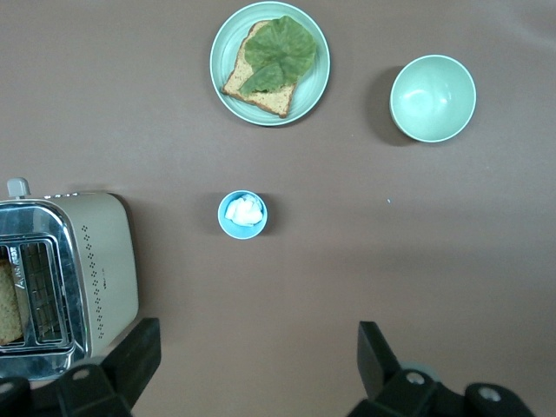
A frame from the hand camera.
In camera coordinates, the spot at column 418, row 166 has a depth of 591 millimeters.
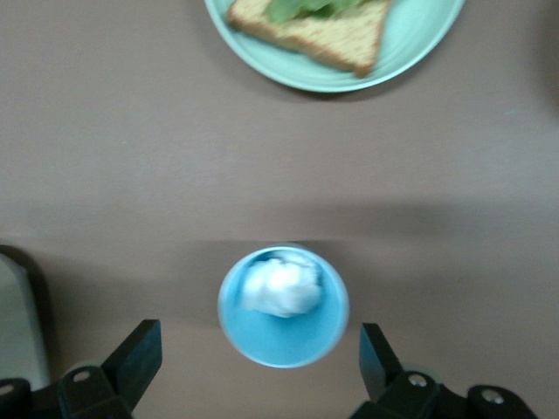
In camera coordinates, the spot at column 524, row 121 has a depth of 269 millimeters.
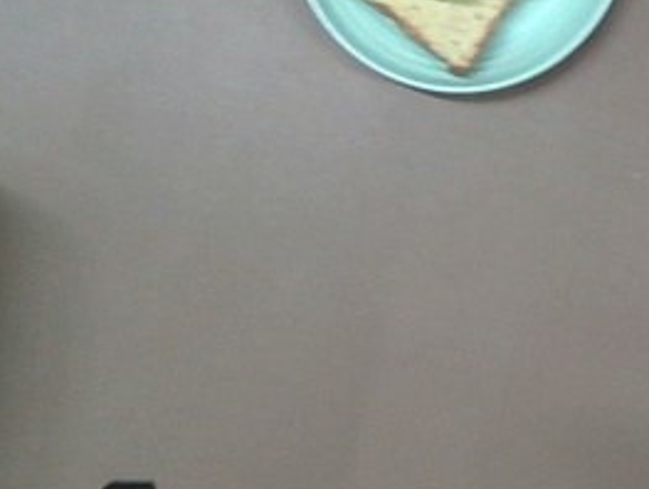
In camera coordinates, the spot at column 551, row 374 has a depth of 573 millimeters.
